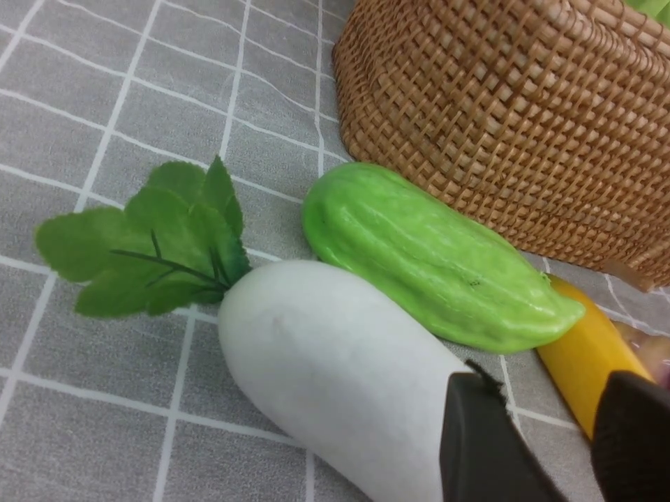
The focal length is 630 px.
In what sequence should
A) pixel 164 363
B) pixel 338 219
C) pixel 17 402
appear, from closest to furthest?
pixel 17 402 < pixel 164 363 < pixel 338 219

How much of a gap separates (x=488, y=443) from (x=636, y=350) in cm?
29.6

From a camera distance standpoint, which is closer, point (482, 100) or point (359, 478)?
point (359, 478)

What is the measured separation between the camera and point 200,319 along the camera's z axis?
0.23 meters

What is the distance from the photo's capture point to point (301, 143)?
0.34m

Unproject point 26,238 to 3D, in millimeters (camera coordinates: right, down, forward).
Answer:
(-108, -5, 217)

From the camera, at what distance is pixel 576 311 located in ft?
0.98

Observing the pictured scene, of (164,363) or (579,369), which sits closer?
(164,363)

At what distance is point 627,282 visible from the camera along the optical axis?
1.363 feet

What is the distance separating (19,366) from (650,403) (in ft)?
0.55

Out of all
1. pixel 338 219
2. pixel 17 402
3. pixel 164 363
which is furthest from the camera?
pixel 338 219

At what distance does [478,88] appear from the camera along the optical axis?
0.976 ft

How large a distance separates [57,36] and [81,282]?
0.499ft

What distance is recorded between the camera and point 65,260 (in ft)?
0.65

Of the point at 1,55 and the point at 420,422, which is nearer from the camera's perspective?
the point at 420,422

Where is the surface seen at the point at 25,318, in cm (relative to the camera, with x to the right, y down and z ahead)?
(-9.9, 2.2, 19.7)

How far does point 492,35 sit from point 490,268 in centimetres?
10.4

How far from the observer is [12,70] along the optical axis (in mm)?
265

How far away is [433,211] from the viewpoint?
274 millimetres

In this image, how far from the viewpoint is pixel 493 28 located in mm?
285

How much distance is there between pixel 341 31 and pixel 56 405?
346 mm

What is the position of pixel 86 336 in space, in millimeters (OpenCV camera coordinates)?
(-82, 28, 204)

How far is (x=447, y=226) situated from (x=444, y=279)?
0.92 inches
